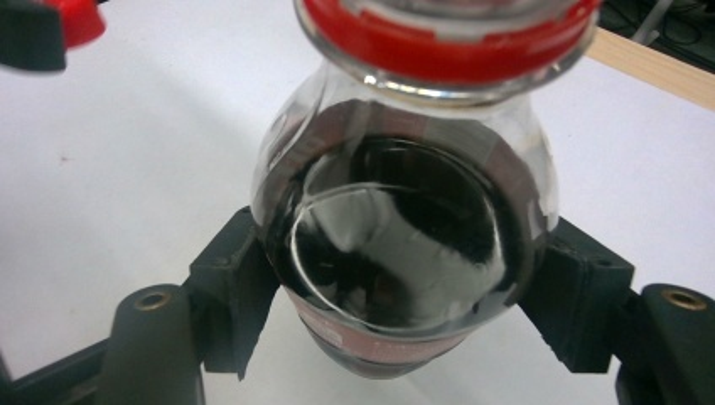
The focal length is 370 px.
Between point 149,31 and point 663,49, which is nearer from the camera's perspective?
point 149,31

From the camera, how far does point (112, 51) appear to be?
0.371 m

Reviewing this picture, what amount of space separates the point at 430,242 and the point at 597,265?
0.033 metres

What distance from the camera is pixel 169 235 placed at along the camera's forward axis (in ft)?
0.831

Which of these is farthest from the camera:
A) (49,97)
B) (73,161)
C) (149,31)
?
(149,31)

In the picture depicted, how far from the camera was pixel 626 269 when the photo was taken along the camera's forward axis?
0.224 feet

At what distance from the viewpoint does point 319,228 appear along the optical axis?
67mm

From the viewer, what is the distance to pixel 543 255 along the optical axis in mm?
80

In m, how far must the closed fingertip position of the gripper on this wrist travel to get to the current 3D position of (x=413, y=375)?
0.131

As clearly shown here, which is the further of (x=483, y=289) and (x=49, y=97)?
(x=49, y=97)

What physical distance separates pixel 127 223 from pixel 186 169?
0.187 ft

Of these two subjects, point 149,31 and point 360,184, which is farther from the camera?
point 149,31

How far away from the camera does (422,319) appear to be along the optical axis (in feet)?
0.224

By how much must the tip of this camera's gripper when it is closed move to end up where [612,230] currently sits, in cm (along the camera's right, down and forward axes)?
(17.0, 1.3, 14.2)

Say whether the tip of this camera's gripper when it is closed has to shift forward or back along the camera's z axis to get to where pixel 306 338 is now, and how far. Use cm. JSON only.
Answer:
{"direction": "forward", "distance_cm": 10.3}

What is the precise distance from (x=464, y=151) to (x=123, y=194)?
0.284 meters

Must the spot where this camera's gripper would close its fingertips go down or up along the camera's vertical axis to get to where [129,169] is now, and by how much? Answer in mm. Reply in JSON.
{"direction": "up", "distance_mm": 32}

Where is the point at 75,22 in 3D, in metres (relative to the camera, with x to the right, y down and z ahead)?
(-0.099, -0.063, 0.128)

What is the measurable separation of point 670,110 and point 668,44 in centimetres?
137.7

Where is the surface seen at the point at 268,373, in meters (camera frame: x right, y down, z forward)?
(-0.049, 0.096, 0.205)

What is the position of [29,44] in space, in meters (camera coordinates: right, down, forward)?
(-0.100, -0.048, 0.111)

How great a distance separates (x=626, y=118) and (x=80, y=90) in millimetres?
492

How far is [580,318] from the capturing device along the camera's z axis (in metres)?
0.072

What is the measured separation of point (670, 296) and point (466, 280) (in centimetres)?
3.5

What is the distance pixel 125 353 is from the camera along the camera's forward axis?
5.3 centimetres

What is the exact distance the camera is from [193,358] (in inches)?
2.09

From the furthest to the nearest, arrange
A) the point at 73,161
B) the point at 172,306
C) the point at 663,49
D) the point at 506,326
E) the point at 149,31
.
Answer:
the point at 663,49 > the point at 149,31 > the point at 73,161 > the point at 506,326 > the point at 172,306
